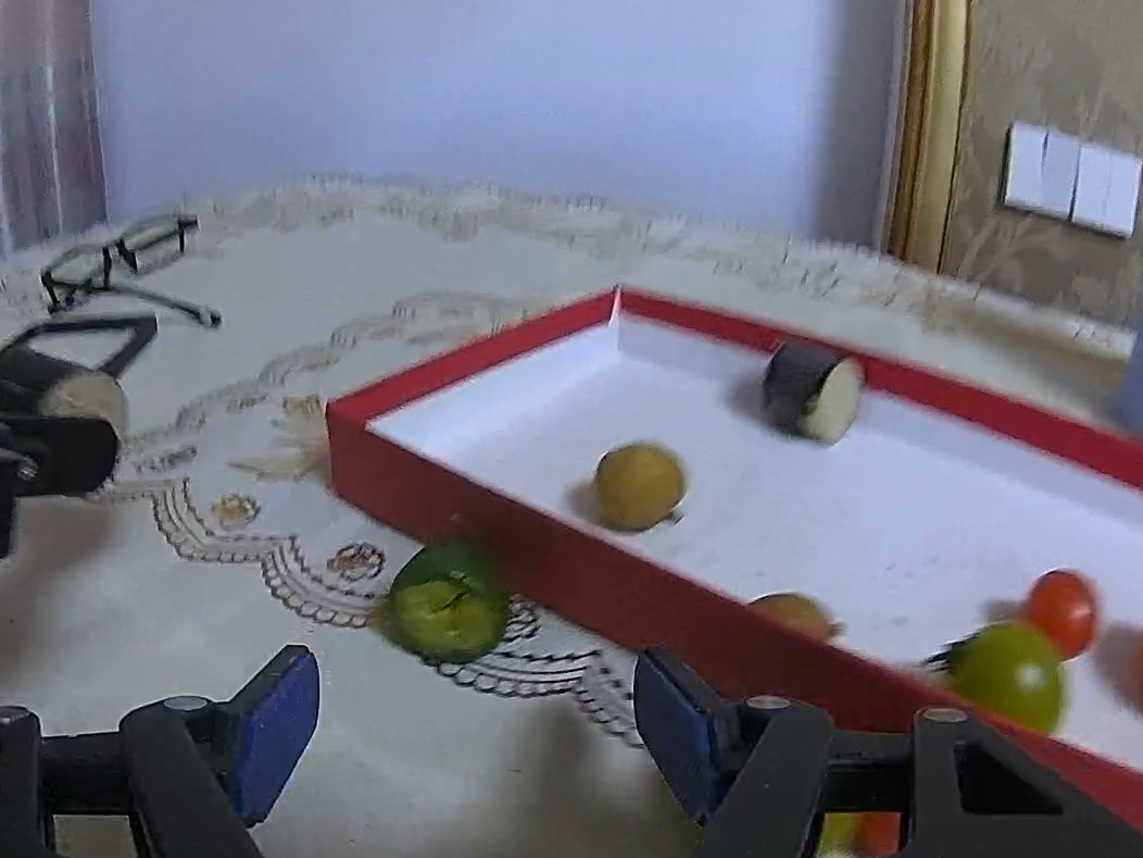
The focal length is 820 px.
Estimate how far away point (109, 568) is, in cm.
24.1
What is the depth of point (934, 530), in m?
0.259
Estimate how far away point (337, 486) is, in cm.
27.8
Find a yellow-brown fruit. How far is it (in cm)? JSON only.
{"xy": [638, 484], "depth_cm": 24.7}
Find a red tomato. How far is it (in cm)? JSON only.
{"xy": [1060, 610], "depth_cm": 18.9}
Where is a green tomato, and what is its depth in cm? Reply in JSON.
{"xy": [1010, 675], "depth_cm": 15.5}
